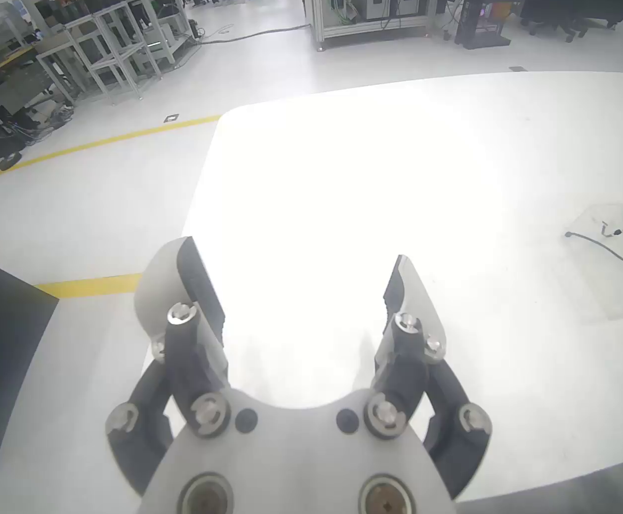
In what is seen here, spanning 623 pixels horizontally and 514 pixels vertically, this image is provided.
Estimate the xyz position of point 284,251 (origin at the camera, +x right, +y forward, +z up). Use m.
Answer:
(-0.031, 0.271, 0.006)

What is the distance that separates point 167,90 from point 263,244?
10.470ft

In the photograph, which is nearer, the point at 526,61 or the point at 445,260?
the point at 445,260

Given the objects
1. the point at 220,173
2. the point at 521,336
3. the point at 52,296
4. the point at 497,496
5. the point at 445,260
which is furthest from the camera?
the point at 52,296

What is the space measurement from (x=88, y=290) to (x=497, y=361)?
159.5 centimetres

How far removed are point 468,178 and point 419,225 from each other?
10.7cm

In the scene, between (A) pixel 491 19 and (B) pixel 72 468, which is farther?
(A) pixel 491 19

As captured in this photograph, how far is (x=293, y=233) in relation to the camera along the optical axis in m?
0.28

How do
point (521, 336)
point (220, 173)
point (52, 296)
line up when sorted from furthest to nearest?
1. point (52, 296)
2. point (220, 173)
3. point (521, 336)

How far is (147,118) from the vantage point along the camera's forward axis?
2.11 metres

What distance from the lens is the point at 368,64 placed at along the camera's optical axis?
7.147 feet

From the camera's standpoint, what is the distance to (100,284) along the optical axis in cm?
113.2

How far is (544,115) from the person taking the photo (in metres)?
0.37

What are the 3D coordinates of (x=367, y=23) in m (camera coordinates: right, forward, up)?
(0.587, 2.351, 2.440)

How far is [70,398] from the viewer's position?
850 millimetres

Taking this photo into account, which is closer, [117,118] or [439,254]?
[439,254]

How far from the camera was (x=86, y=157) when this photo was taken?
185.5cm

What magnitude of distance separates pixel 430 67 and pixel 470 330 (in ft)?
8.74

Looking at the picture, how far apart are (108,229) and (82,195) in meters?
0.56

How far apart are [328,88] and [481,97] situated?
196.2 centimetres

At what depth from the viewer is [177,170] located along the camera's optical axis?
157.1cm

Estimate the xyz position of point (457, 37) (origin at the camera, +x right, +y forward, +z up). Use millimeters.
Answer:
(1476, 2253, 2207)

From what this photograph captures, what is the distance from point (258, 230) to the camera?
0.29m
